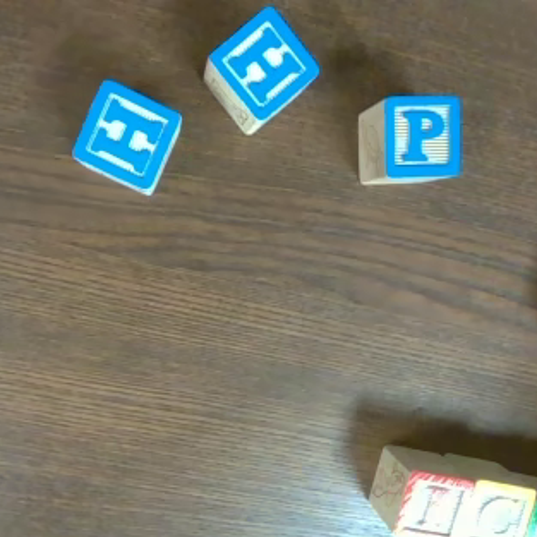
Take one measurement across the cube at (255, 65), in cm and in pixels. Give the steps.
Actual size ≈ 3.0 cm
Opposite edges: (232, 37), (287, 103)
Apparent size = √((287 − 232)² + (103 − 37)²) = 86 px
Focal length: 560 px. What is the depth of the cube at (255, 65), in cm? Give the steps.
Depth = focal length × actual size / apparent size = 560 × 3.0 / 86 = 19.5 cm
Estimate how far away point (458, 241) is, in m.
0.25
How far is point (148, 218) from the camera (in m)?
0.23
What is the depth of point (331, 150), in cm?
24.0
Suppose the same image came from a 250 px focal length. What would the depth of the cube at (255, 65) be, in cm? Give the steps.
Depth = focal length × actual size / apparent size = 250 × 3.0 / 86 = 8.7 cm
